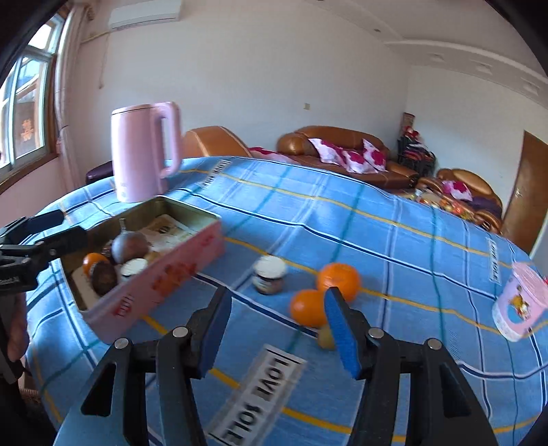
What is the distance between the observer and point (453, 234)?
0.278m

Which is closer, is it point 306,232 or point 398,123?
point 306,232

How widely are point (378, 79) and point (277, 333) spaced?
13.320 ft

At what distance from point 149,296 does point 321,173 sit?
36.6cm

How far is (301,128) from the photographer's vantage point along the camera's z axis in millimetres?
2507

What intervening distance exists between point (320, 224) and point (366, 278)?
0.118 meters

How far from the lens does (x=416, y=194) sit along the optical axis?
1.439 meters

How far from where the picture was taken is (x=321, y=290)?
203 millimetres

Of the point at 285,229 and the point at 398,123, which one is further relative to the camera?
the point at 398,123

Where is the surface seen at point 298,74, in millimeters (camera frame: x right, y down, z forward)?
(279, -2057, 2097)

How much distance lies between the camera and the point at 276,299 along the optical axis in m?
0.209

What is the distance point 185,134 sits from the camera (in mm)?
1326

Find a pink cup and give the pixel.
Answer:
[522,307]

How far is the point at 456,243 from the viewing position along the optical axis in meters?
0.269

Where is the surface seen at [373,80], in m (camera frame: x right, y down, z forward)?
(1.632, -2.628, 2.534)

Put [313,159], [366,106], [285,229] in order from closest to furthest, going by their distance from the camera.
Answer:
[285,229] → [313,159] → [366,106]

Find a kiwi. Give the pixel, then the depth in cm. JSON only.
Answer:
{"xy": [325, 338], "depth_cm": 15.7}

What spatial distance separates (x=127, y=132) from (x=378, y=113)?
12.722 feet

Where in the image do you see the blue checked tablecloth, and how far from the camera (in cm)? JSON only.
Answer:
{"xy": [394, 240], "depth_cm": 29.9}

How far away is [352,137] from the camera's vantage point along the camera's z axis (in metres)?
2.639
